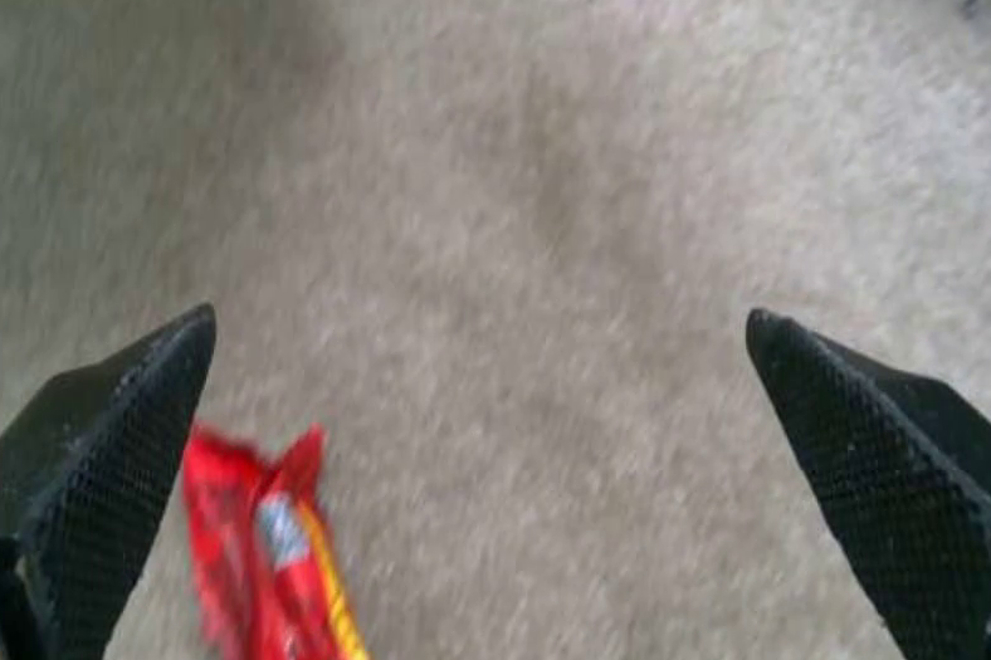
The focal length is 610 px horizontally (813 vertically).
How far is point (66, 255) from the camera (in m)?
0.23
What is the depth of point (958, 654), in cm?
7.5
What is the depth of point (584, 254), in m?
0.26
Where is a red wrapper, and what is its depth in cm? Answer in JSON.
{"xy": [281, 627], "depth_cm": 16.9}
